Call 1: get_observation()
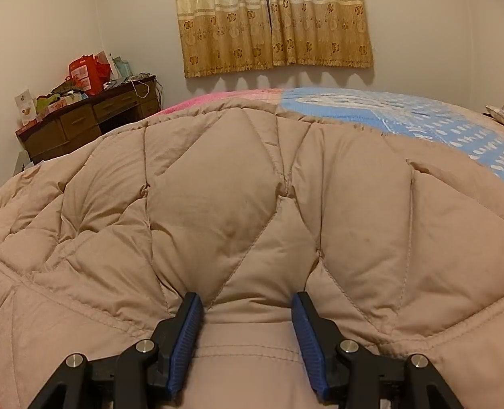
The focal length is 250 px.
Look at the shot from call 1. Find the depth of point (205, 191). 121 millimeters.
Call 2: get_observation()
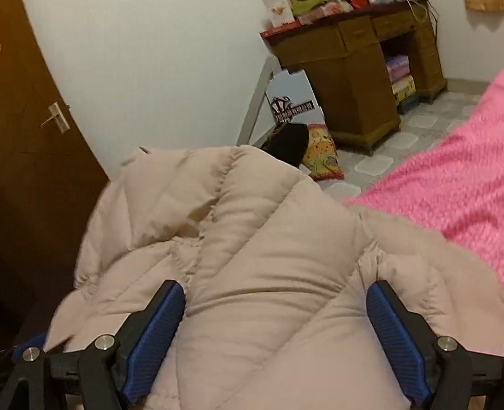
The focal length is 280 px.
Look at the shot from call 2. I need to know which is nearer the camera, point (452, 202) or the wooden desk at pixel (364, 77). Point (452, 202).
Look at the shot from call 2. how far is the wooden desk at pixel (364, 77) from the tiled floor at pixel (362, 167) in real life 462 millimeters.
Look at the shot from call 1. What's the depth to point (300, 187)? 123 millimeters.
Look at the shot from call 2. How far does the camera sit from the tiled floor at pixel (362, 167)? 1331 millimeters.
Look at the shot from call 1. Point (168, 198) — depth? 124 millimeters.
